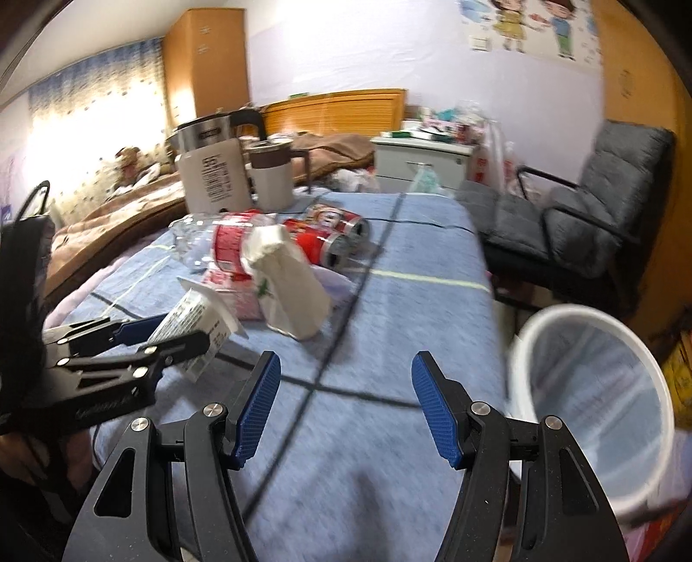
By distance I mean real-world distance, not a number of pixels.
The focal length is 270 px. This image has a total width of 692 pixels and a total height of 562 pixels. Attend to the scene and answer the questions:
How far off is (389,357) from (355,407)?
52mm

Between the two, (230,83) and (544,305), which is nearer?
(544,305)

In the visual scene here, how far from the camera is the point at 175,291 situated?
0.967 feet

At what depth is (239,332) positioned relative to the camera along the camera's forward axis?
0.198 m

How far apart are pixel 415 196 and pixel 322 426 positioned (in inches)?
18.41

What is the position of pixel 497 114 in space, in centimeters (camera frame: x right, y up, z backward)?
(74.0, 85.5, -92.0)

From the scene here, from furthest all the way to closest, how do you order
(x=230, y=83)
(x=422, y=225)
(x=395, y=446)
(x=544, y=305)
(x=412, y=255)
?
(x=230, y=83) → (x=544, y=305) → (x=422, y=225) → (x=412, y=255) → (x=395, y=446)

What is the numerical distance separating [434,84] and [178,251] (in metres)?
1.445

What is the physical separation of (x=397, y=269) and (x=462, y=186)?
660 millimetres

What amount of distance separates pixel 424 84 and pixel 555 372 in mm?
1445

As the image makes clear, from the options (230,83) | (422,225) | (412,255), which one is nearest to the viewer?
(412,255)

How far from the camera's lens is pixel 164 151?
1.908m

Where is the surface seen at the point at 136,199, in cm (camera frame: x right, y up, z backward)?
(-135.8, 60.1, -127.2)

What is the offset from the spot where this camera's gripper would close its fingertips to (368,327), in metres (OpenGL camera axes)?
(0.020, 0.004, -0.105)

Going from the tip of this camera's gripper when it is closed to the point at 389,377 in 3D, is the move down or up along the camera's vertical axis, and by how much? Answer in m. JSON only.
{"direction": "down", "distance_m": 0.028}

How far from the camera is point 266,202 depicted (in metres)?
0.480

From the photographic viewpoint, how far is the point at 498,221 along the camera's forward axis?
1.823 ft

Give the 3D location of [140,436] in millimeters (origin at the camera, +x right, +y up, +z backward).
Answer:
(-63, -45, -55)

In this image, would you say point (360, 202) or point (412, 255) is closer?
point (412, 255)

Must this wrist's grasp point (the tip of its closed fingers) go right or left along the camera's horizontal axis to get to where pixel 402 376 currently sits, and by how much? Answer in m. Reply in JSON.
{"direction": "right", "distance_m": 0.043}

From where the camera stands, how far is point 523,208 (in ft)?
2.057

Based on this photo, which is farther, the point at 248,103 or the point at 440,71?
the point at 248,103

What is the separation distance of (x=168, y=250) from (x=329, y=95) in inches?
57.65

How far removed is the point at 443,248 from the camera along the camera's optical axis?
1.107 ft

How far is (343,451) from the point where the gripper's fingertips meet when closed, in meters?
0.067

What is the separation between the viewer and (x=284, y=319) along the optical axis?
0.211 meters

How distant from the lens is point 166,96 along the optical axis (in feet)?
5.145
